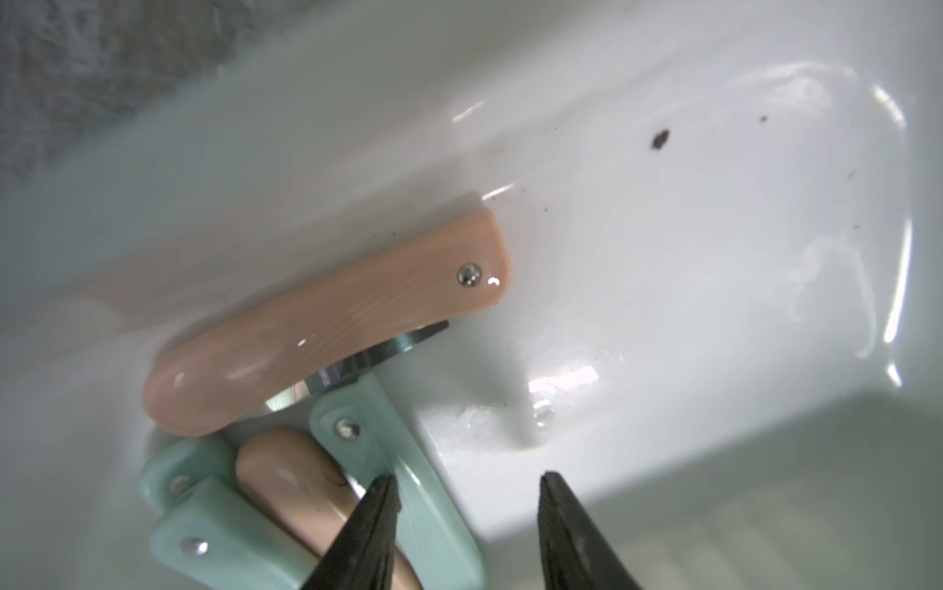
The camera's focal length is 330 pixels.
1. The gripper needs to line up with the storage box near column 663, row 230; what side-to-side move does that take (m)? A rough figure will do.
Right 0.05 m
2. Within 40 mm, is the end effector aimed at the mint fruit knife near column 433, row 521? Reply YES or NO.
YES
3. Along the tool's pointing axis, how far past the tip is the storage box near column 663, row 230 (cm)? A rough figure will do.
2 cm
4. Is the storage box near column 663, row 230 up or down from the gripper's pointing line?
Up
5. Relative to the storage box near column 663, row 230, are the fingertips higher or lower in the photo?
Lower
